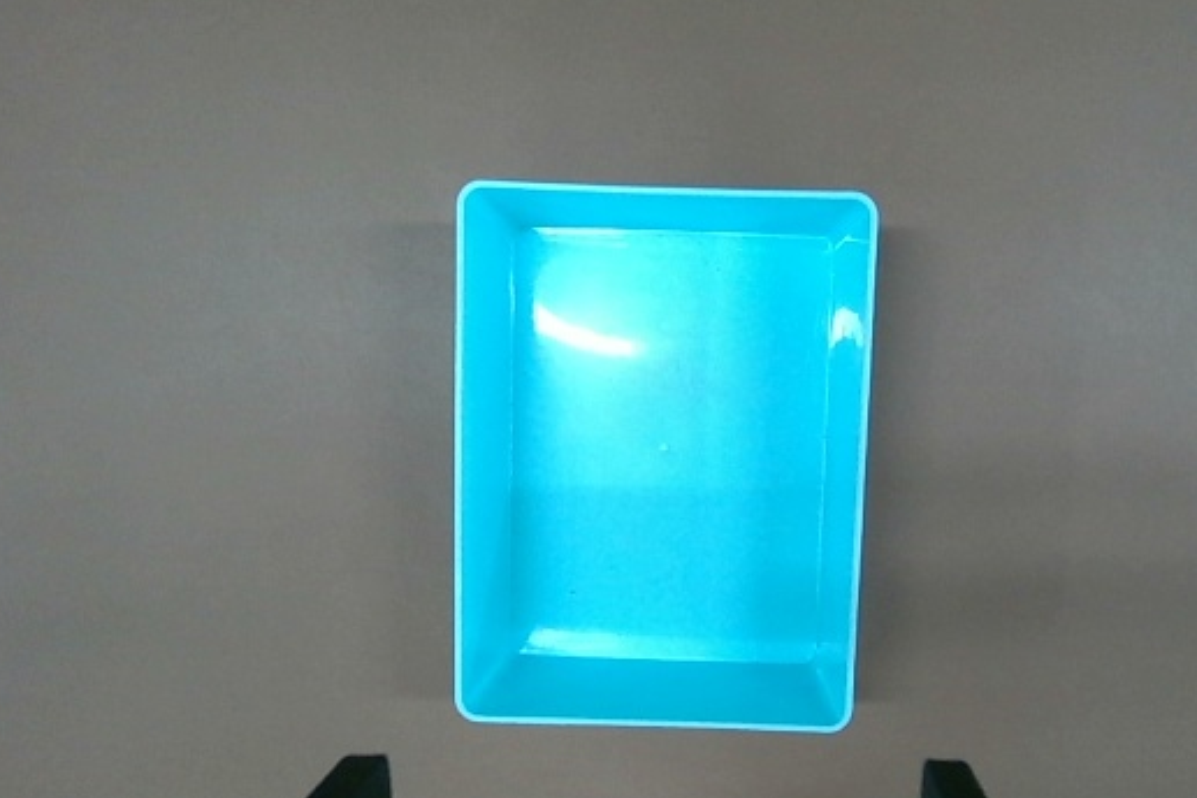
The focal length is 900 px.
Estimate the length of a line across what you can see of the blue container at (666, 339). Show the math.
Actual size: about 32.4 cm
Edges: (650, 724), (667, 188)
Apparent size = sqrt((667 - 650)^2 + (724 - 188)^2) = 536 px
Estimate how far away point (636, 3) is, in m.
0.596
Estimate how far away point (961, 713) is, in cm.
65.1
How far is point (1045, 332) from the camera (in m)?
0.622
